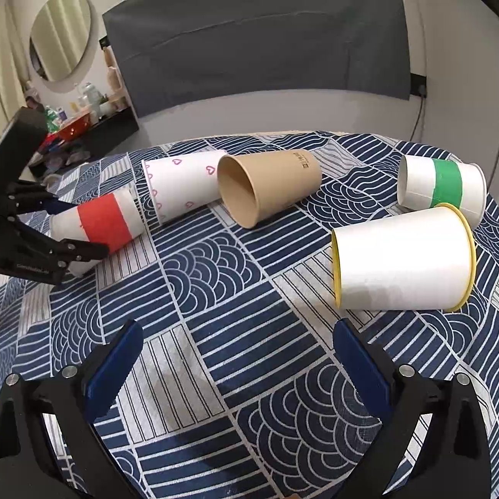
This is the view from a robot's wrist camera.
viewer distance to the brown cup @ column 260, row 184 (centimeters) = 17.9
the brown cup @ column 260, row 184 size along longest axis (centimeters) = 10.2
